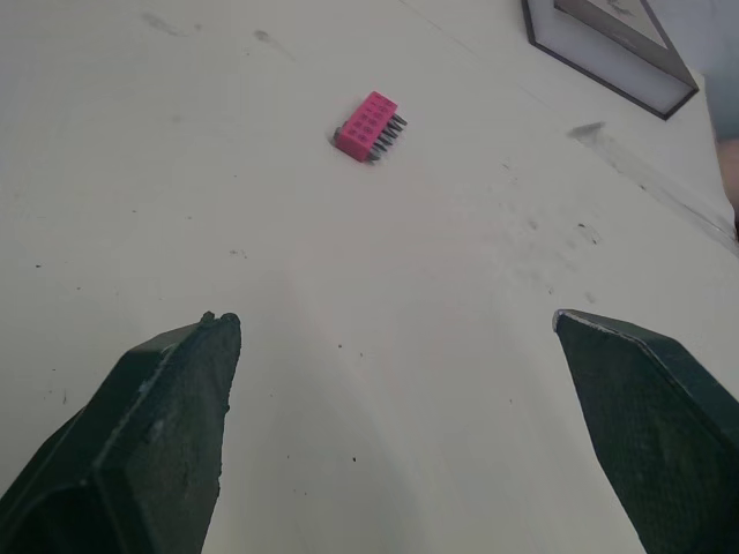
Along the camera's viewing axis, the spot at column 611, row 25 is 433 millimetres out.
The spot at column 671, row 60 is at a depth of 462 millimetres.
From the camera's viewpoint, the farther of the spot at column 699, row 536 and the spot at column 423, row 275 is the spot at column 423, row 275.
